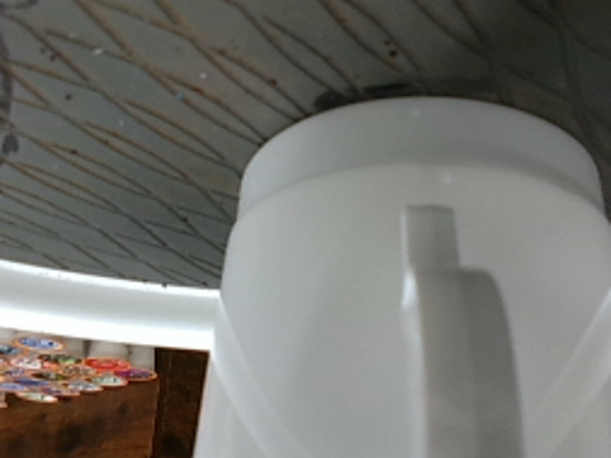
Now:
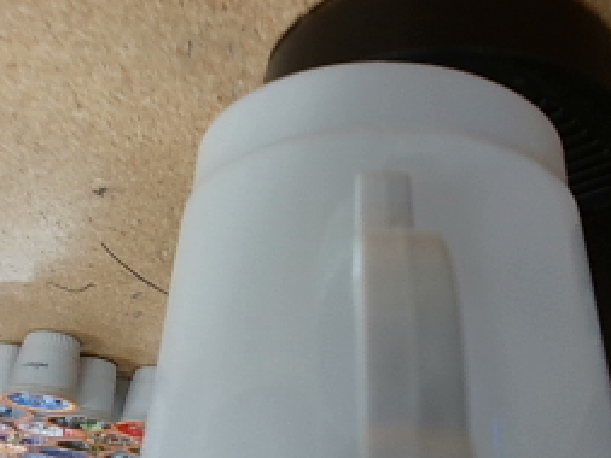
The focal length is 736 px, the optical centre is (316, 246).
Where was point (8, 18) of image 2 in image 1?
hidden
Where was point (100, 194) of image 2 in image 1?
hidden
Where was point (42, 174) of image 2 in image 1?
hidden
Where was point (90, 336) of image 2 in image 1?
hidden
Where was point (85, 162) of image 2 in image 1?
hidden
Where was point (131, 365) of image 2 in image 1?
hidden
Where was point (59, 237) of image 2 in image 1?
hidden
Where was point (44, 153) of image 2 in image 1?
hidden
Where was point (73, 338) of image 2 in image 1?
hidden
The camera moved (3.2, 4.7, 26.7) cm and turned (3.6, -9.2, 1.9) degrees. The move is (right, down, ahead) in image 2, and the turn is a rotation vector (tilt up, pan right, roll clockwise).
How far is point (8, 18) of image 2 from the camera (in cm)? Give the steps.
In image 1: hidden, so can't triangulate
Estimated depth ≈ 23.0 cm
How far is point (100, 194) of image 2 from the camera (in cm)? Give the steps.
In image 1: hidden, so can't triangulate
Estimated depth ≈ 32.3 cm
